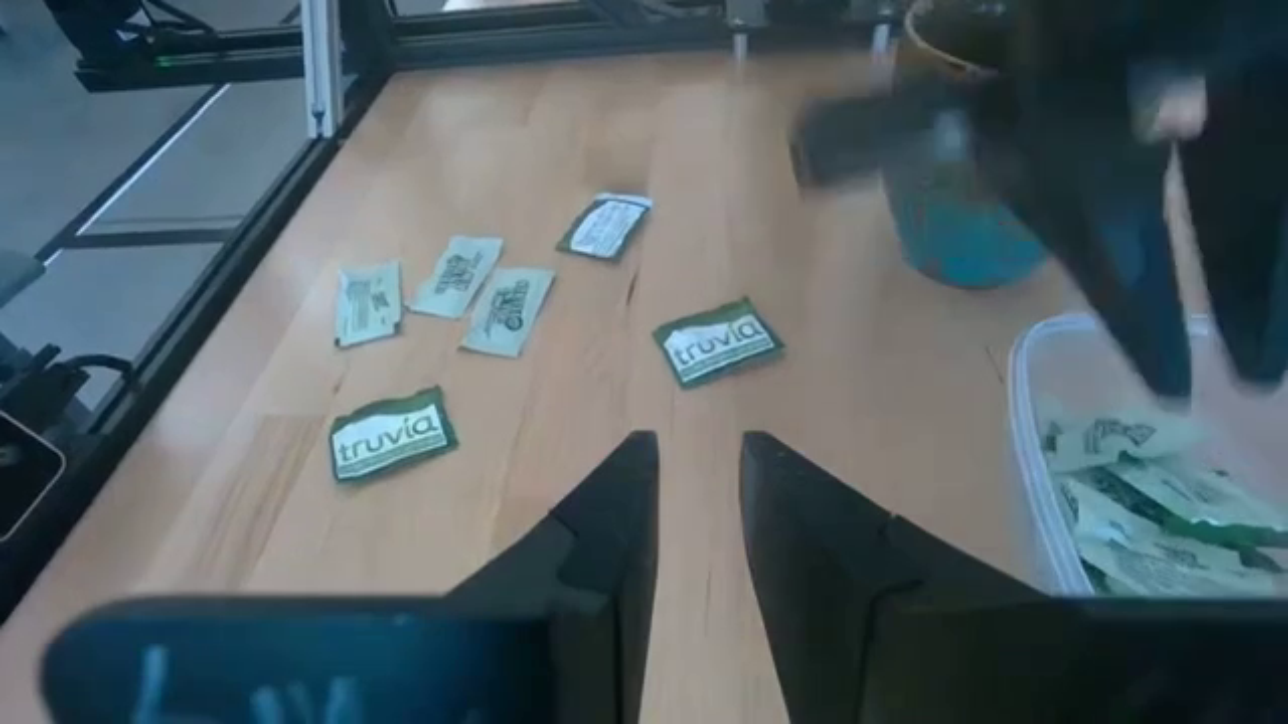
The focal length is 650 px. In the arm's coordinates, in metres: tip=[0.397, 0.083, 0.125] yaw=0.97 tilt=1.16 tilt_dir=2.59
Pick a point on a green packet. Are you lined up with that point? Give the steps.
Green packet: at (395, 431)
Where the gripper would land if lowered straight down: (727, 723)
Offset right in the image ≈ -0.135 m
Offset up in the image ≈ 0.118 m
Image right, in the arm's axes = (cos(yaw), sin(yaw)) = (cos(0.97), sin(0.97)) = (0.565, 0.825)
Image up, in the arm's axes = (-sin(yaw), cos(yaw)) = (-0.825, 0.565)
Move = offset right × image right + offset up × image up = -0.135 × (0.565, 0.825) + 0.118 × (-0.825, 0.565) = (-0.174, -0.045) m
Goal = tip + move = (0.397, 0.083) + (-0.174, -0.045) = (0.223, 0.038) m
Distance to move = √((-0.174)² + (-0.045)²) = 0.180 m
Lined up (within 0.02 m)? 0.180 ≥ 0.02, so no
